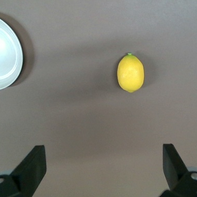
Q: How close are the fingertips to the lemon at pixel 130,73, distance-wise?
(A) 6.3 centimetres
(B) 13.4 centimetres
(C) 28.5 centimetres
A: C
